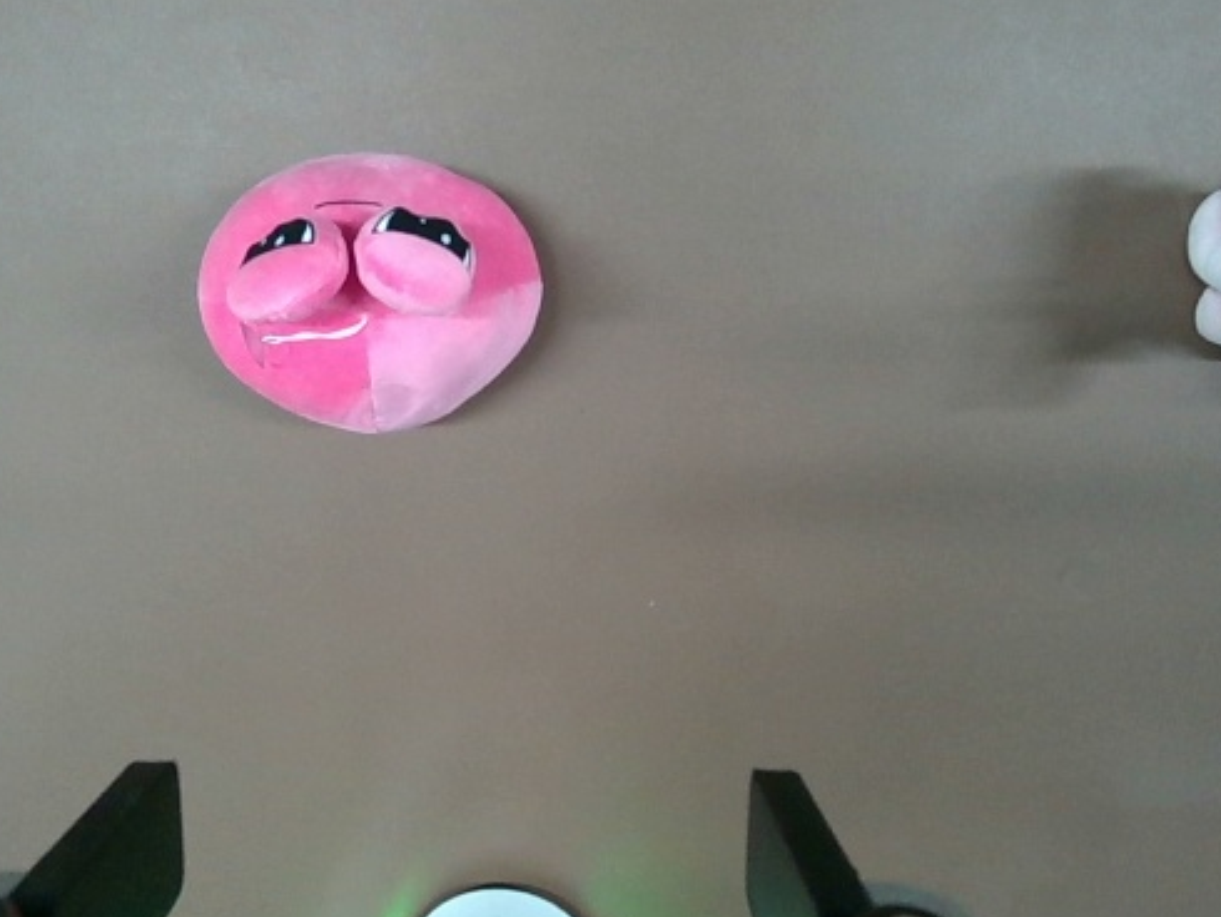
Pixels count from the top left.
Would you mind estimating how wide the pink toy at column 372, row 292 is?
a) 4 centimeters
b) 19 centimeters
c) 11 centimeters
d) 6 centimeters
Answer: b
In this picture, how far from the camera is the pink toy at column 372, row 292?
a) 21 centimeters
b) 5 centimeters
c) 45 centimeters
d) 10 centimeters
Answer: c
